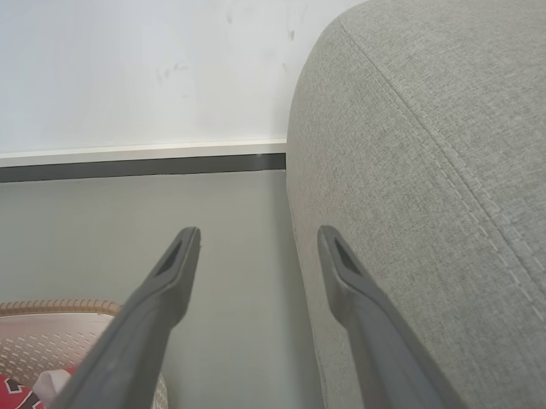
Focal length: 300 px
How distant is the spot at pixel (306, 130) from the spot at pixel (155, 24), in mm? 297
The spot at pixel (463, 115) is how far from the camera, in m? 0.14
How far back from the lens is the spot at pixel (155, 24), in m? 0.42
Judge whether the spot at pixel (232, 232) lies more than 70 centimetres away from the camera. nope
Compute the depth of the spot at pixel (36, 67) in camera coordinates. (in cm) 44
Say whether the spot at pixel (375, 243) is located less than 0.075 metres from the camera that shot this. nope
